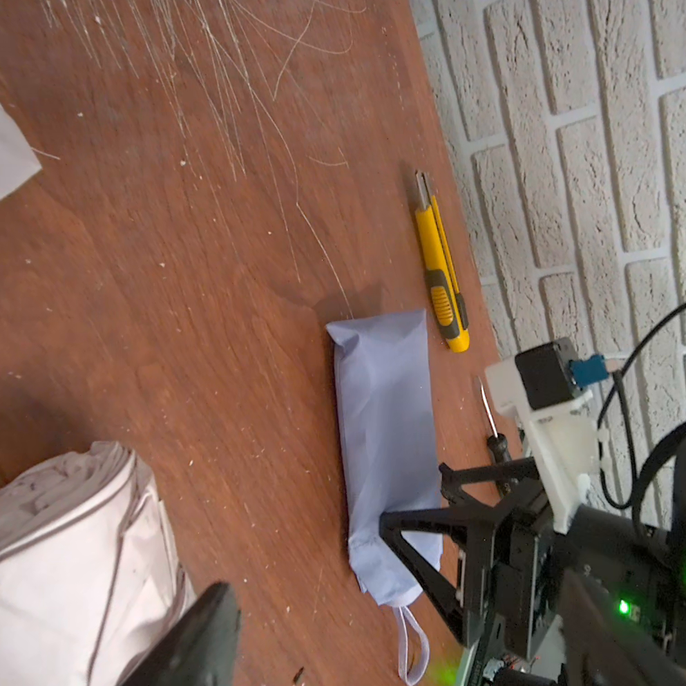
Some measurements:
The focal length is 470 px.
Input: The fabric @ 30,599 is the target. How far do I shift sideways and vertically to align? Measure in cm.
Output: Left: 9.4 centimetres, then down: 2.1 centimetres
